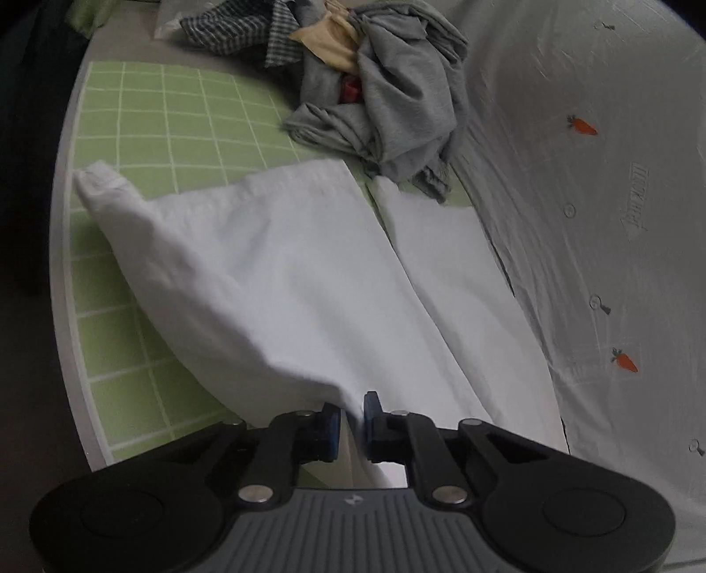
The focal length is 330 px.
Prompt: Which is the more faraway one, the green checked mat at column 146, row 115 or pixel column 535, row 147? Answer in a sentence.
Response: Pixel column 535, row 147 is further away.

Prompt: Length of the straight line joining pixel column 602, row 314 and the green checked mat at column 146, row 115 in cm? No need to be exact. Tell me briefly.
Response: 76 centimeters or so.

Prompt: Where along the depth axis is pixel column 542, row 340, counting from the camera in cm? No need to be exact. Answer in a sentence.
Response: It's 60 centimeters away.

